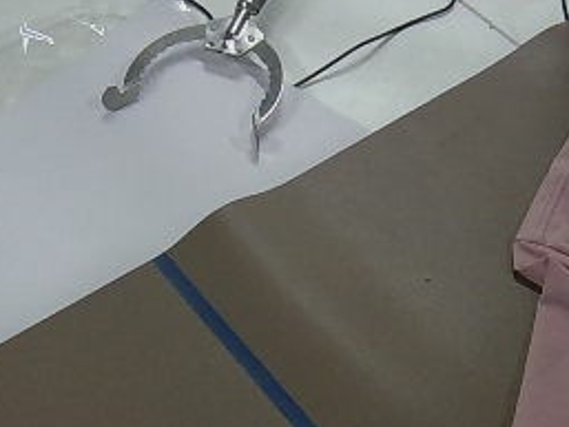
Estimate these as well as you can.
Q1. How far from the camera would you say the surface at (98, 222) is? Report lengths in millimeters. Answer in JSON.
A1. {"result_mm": 785}

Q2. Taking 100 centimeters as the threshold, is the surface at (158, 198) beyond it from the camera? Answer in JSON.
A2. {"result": false}

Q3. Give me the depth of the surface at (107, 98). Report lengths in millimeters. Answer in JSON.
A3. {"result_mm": 858}

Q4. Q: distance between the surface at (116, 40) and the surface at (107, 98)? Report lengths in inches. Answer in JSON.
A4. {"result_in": 3.1}

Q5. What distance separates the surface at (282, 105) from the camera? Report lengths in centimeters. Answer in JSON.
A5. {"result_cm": 86.1}

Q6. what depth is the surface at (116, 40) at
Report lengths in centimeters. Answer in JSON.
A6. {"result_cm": 91.5}

